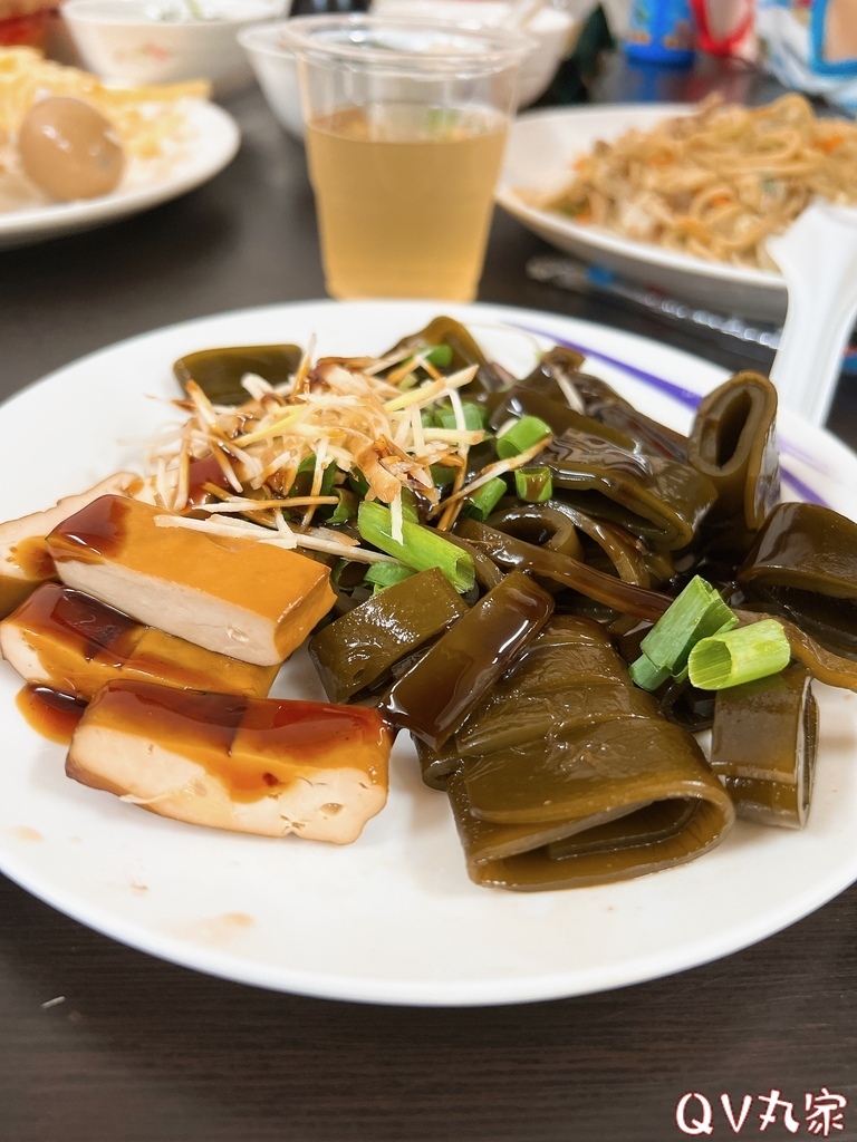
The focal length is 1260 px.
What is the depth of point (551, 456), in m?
0.304
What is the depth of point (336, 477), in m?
0.302
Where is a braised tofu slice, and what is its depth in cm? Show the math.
Location: (236, 758)
Opposite edges: (74, 738), (386, 781)
Apparent span = sqrt((386 - 74)**2 + (781 - 738)**2) = 315 px
Real span ~ 6.2 cm
Distance from the camera = focal length * real span / apparent span = 1260 * 6.2 / 315 = 24.8 cm
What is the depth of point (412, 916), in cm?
23.4
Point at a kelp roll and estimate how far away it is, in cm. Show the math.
Location: (578, 773)
Opposite edges: (464, 725), (724, 835)
Apparent span = sqrt((724 - 464)**2 + (835 - 725)**2) = 282 px
Real span ~ 5.5 cm
Distance from the camera = focal length * real span / apparent span = 1260 * 5.5 / 282 = 24.6 cm
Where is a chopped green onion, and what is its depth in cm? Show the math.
Location: (416, 545)
Opposite edges: (358, 513), (475, 579)
Apparent span = sqrt((475 - 358)**2 + (579 - 513)**2) = 134 px
Real span ~ 3.0 cm
Distance from the camera = focal length * real span / apparent span = 1260 * 3.0 / 134 = 28.2 cm
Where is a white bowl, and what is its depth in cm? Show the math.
Location: (276, 75)
Opposite edges: (258, 27), (299, 138)
Apparent span = sqrt((299 - 258)**2 + (138 - 27)**2) = 118 px
Real span ~ 5.2 cm
Distance from the camera = focal length * real span / apparent span = 1260 * 5.2 / 118 = 55.5 cm
